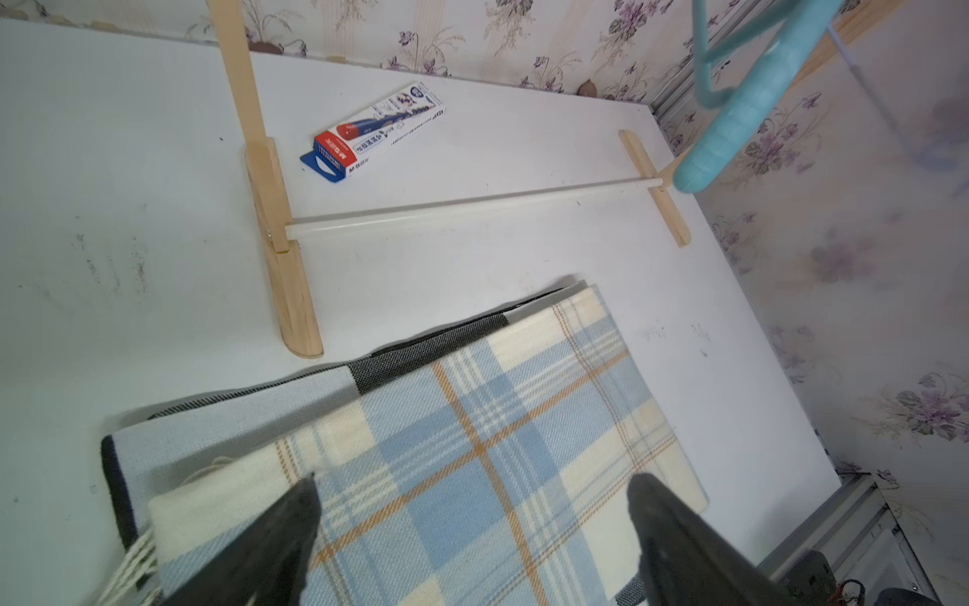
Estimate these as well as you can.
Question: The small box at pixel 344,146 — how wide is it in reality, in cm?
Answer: 5.2 cm.

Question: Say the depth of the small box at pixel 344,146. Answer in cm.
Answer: 38.0 cm.

